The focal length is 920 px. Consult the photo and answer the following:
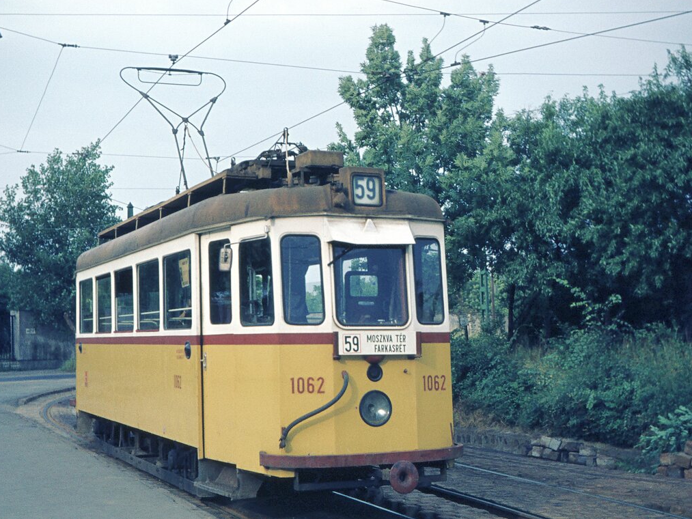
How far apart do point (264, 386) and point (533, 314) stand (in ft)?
45.2

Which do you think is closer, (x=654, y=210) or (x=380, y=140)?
(x=654, y=210)

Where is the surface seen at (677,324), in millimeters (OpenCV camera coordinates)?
(6385, 1244, 17723)

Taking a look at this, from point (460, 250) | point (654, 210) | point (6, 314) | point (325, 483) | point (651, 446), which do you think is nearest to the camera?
point (325, 483)

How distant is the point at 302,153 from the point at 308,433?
111 inches

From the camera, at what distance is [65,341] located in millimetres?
49882

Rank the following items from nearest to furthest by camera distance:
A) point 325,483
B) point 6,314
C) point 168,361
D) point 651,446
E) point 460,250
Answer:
1. point 325,483
2. point 168,361
3. point 651,446
4. point 460,250
5. point 6,314

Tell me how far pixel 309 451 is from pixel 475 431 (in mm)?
7842

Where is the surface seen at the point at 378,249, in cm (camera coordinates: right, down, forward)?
(29, -9, 811)

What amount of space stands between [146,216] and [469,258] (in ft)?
30.3

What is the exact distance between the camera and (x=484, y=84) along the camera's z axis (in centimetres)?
2078

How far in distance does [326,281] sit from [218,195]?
1.70 meters

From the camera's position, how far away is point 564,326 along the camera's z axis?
1828 cm

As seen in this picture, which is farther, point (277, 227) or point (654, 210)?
point (654, 210)

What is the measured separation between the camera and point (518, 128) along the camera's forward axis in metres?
19.7

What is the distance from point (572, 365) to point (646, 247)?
2991 mm

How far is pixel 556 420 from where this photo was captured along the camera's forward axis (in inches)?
553

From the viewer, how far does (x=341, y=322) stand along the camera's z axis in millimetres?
7839

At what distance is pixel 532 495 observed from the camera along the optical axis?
32.4 ft

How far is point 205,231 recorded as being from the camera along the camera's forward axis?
28.8ft

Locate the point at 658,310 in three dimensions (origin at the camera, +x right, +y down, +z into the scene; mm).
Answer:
(6222, 1012, 18283)

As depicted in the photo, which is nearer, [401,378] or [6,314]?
[401,378]

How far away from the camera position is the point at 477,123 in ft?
65.0
